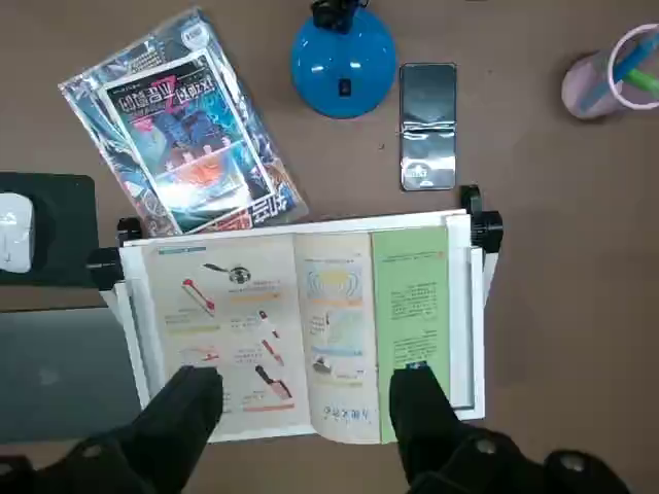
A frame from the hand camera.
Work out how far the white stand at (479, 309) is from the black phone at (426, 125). 10.0 inches
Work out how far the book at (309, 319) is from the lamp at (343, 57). 13.5 inches
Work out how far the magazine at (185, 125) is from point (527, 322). 22.2 inches
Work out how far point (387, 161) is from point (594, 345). 16.8 inches
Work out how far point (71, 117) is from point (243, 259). 13.0 inches
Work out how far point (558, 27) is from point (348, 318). 18.7 inches
